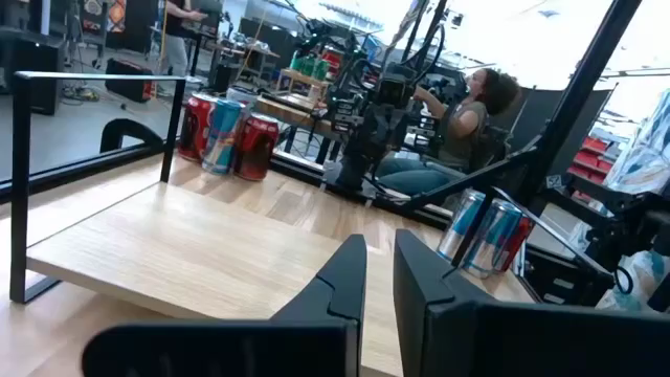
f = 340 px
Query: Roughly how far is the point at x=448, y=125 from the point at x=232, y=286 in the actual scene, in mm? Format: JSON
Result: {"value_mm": 1771}
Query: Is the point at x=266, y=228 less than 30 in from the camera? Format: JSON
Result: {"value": true}
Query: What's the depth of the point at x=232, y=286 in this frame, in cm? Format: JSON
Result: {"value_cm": 30.5}
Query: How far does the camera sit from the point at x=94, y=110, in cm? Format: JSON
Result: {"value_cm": 351.7}
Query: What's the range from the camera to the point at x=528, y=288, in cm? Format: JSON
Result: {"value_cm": 62.4}
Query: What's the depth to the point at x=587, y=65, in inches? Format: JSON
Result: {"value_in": 25.5}
